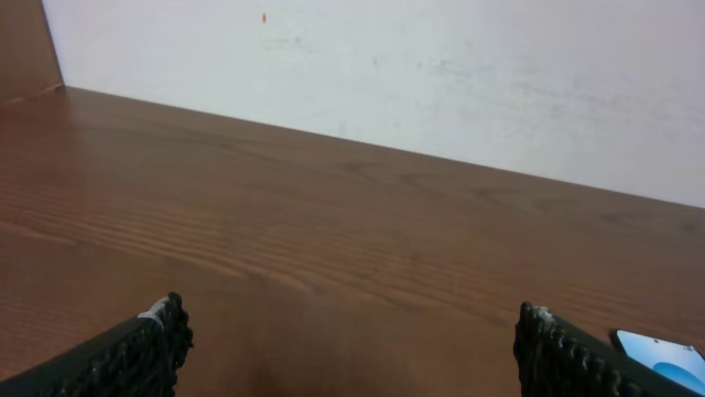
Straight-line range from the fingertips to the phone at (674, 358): 36.5 cm.
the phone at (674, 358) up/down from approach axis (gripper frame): Down 18.8 cm.
